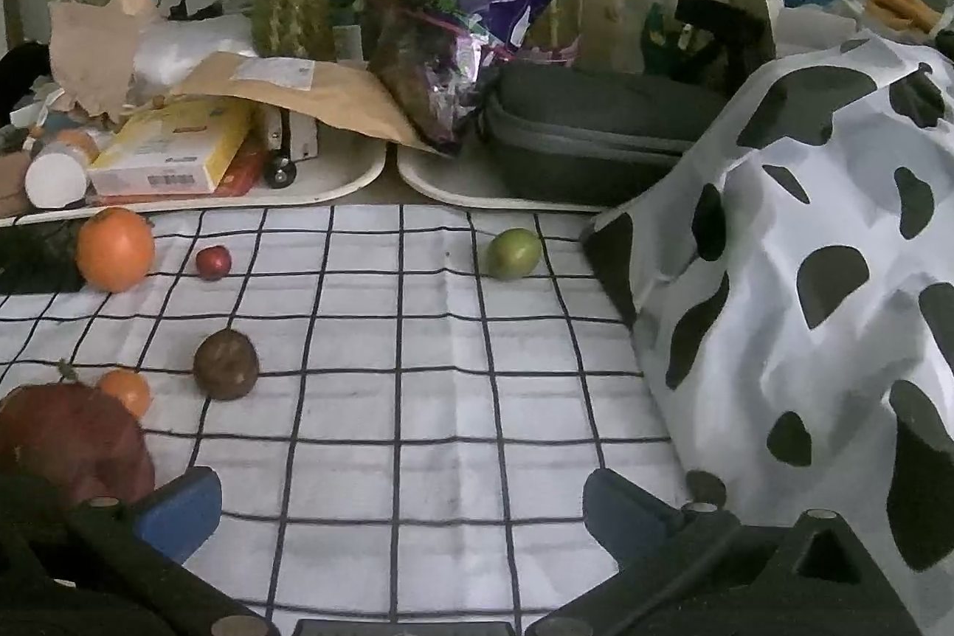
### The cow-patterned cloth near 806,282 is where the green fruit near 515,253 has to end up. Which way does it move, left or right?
Right

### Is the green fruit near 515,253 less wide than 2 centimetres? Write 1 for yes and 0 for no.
0

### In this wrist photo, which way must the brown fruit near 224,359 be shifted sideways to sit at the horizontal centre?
Right

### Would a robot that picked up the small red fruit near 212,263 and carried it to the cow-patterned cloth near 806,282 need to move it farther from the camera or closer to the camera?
Closer

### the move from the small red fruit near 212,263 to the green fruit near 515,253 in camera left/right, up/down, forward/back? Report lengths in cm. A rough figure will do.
18 centimetres right, 0 centimetres up, 1 centimetre back

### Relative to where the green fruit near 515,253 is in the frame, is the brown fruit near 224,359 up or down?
Down

